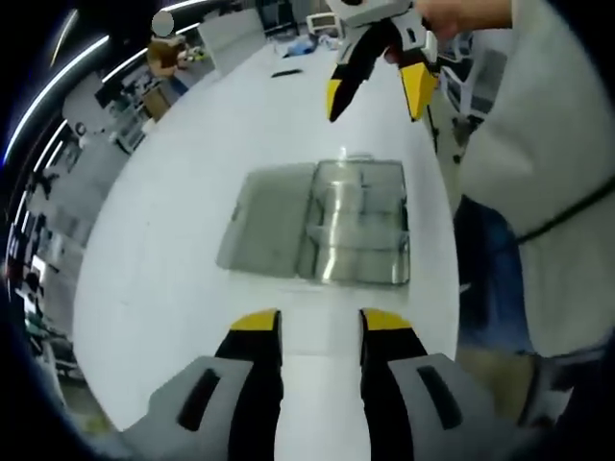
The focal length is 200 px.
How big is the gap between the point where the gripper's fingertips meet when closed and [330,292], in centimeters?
11.9

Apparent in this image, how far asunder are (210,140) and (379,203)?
453 millimetres

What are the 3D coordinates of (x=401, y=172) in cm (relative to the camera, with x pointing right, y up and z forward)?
(11.0, 6.7, 24.5)

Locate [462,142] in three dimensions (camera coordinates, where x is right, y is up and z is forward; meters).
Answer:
(1.204, 0.667, 1.270)

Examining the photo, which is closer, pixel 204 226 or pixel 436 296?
pixel 436 296

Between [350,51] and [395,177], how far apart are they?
6.65 inches

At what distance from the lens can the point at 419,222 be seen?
0.256 metres

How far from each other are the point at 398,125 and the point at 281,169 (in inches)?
9.97

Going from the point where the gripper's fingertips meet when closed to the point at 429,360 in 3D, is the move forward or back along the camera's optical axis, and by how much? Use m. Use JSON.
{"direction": "back", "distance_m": 0.071}

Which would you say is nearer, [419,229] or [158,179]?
[419,229]

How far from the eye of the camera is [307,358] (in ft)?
0.664

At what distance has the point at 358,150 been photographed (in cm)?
33.6

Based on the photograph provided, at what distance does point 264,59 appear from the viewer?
0.813 meters

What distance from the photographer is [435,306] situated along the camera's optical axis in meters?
0.201

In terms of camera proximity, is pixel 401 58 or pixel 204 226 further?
pixel 204 226

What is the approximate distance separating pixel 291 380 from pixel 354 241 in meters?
0.196

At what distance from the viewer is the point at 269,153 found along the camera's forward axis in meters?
0.374

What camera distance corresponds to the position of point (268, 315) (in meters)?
0.098

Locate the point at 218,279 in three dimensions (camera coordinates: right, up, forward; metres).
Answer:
(-0.145, -0.082, 0.270)

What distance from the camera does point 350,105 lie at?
1.354ft

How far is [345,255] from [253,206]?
155 mm

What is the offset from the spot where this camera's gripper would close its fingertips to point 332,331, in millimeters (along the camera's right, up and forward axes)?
(20, -76, 90)

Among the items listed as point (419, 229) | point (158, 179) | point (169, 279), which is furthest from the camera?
point (158, 179)

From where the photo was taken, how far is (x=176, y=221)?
1.127ft

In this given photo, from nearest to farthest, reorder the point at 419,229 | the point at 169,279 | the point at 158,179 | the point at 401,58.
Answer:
the point at 401,58 → the point at 419,229 → the point at 169,279 → the point at 158,179

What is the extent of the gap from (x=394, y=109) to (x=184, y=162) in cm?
53.3

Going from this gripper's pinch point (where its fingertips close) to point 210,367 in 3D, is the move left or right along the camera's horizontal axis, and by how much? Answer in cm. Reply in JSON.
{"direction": "left", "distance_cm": 3.6}
